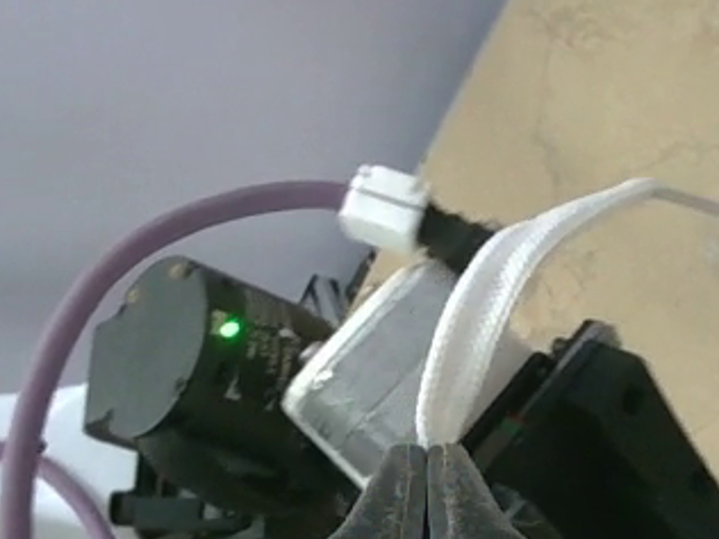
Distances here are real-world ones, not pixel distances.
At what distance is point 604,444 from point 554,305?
0.315 metres

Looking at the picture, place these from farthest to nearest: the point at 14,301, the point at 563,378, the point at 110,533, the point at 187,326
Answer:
the point at 14,301 → the point at 110,533 → the point at 187,326 → the point at 563,378

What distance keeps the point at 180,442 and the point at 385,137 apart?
1.734 ft

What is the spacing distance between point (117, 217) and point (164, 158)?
0.201 ft

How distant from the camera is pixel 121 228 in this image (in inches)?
30.44

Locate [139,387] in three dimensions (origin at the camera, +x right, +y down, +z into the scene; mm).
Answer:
(-61, 34, 281)

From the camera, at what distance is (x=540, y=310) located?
0.564 m

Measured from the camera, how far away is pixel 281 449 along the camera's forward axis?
285 mm

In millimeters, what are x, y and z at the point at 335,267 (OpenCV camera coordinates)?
(-19, 0, 840)

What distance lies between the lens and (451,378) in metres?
0.162

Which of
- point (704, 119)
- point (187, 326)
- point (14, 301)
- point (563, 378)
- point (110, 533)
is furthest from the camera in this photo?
point (14, 301)

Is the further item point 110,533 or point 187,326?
point 110,533

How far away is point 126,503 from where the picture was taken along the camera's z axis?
1.164 feet

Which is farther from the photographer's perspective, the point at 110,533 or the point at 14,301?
the point at 14,301

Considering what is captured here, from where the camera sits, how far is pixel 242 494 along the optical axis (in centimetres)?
29.5

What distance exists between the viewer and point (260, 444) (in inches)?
11.12

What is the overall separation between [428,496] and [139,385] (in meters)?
0.179

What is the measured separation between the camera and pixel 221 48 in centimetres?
71.3

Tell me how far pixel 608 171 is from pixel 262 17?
11.37 inches

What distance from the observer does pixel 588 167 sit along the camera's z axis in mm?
555

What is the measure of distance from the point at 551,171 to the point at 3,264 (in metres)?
0.426

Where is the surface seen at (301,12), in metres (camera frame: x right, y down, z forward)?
(-0.039, -0.177, 0.711)
